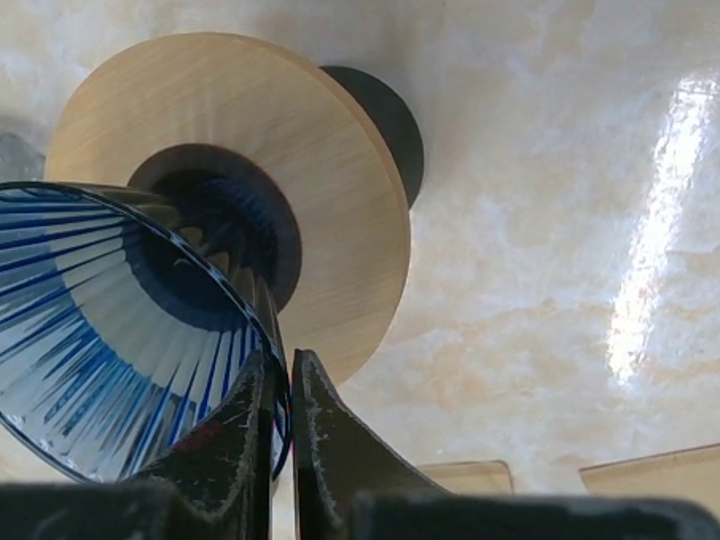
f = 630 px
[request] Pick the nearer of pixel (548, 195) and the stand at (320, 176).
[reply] The stand at (320, 176) is closest.
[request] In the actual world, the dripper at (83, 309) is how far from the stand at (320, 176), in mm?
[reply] About 78 millimetres, straight-line.
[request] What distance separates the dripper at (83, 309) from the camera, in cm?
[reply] Approximately 17 centimetres.
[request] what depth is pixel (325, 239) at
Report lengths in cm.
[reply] Roughly 18 centimetres from the viewpoint.
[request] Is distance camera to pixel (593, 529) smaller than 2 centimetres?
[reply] Nope.
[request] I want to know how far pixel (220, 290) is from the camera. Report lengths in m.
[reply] Close to 0.19 metres.
